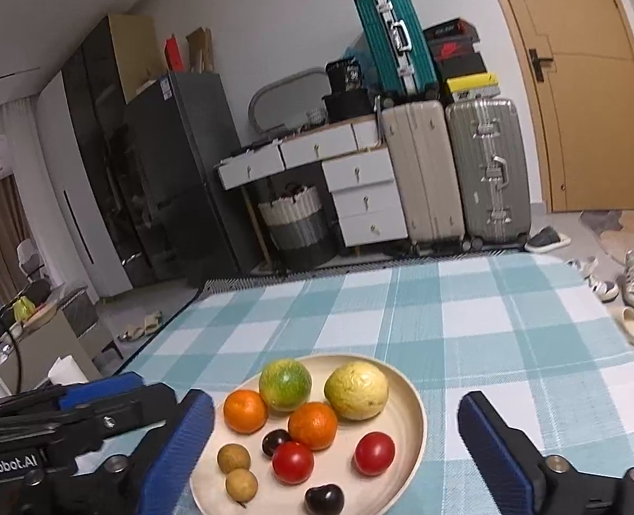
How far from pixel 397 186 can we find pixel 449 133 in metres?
0.432

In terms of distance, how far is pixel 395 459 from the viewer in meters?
0.206

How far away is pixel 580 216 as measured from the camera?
168.1cm

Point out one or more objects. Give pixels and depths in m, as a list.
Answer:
- green-orange citrus (285, 385): 0.274 m
- yellow-green fruit (356, 391): 0.242 m
- beige plate (374, 496): 0.181 m

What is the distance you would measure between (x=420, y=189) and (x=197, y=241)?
4.907ft

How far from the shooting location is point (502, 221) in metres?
1.678

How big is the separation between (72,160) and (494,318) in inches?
134.88

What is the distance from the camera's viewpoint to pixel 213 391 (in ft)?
1.154

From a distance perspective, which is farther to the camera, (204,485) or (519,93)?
(519,93)

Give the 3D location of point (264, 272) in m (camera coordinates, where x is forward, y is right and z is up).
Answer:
(2.225, -0.355, -0.100)

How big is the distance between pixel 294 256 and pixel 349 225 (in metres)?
0.395

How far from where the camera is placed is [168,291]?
2.446 m

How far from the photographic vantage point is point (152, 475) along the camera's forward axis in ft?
0.200

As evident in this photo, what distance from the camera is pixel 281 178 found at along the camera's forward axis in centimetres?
213.7

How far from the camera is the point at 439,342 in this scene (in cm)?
32.7

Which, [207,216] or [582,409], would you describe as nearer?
[582,409]

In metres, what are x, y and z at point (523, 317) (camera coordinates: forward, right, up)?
(0.314, 0.232, -0.060)

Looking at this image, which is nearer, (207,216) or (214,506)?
(214,506)
